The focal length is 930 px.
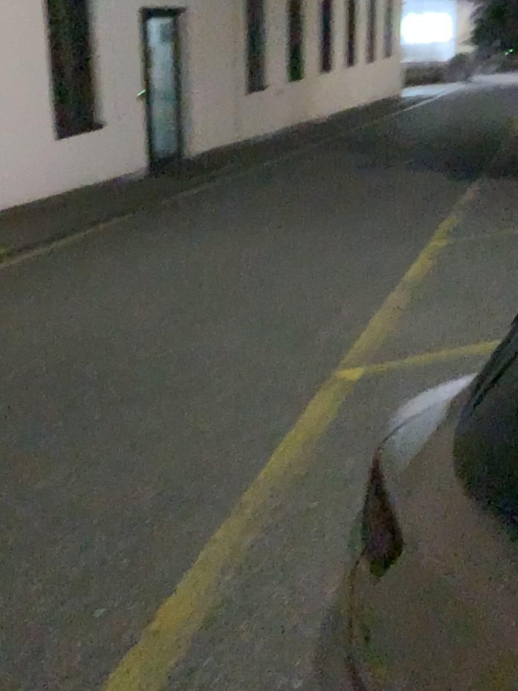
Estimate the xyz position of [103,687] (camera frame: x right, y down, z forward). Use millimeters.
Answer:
(-396, 870, 2387)

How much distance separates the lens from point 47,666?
247cm

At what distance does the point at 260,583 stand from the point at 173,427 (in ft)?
4.39

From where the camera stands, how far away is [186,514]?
3.30 metres

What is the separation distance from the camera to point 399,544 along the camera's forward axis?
1.22 m

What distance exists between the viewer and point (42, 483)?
11.6ft

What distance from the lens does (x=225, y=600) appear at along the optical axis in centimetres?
278

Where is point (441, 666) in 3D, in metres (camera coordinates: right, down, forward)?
(0.21, 0.37, 1.10)

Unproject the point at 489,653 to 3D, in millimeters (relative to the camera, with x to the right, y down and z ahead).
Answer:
(237, 316, 989)

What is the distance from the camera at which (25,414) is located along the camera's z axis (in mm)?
4264

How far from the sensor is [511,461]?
3.82 ft

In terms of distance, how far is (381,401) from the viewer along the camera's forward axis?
4316mm

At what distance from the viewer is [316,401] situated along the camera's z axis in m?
4.38
